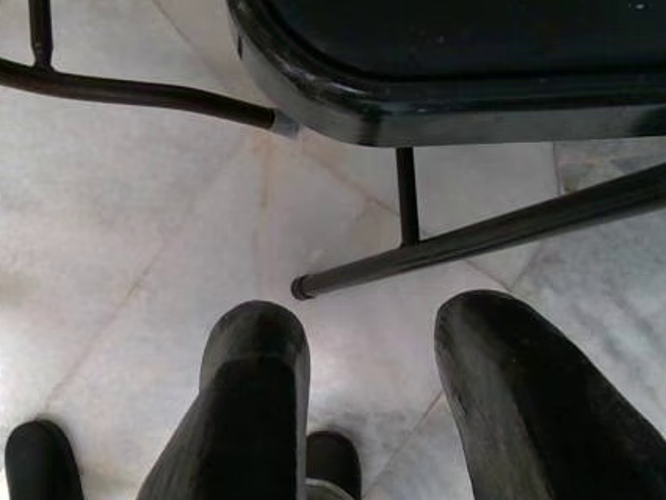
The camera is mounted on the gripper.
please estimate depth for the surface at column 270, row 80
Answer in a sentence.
The surface at column 270, row 80 sits about 25.2 cm away.
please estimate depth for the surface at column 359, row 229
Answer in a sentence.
The surface at column 359, row 229 sits about 64.8 cm away.
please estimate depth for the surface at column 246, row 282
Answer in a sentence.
The surface at column 246, row 282 sits about 64.4 cm away.
